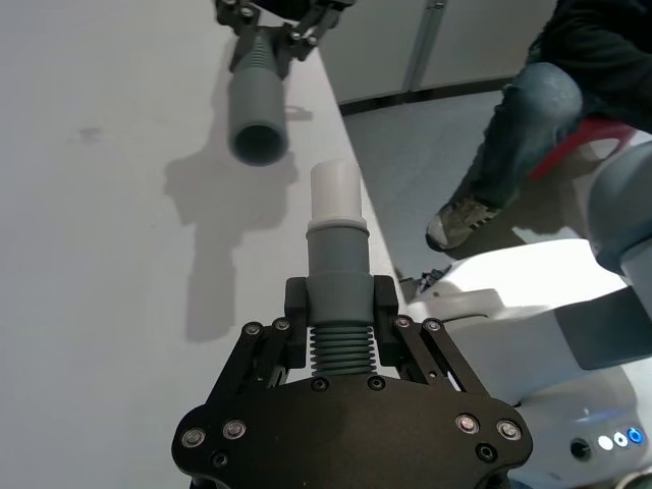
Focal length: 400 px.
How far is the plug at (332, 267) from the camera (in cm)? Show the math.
Actual size ≈ 2.6 cm
Edges: (308, 268), (368, 267)
Size in pixels = sqrt((368 - 308)^2 + (268 - 267)^2) = 60 px
Depth = focal length * actual size / size in pixels = 400 * 2.6 / 60 = 17.3 cm
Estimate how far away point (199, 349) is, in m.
0.254
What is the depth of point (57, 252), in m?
0.272
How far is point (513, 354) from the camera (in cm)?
65.7
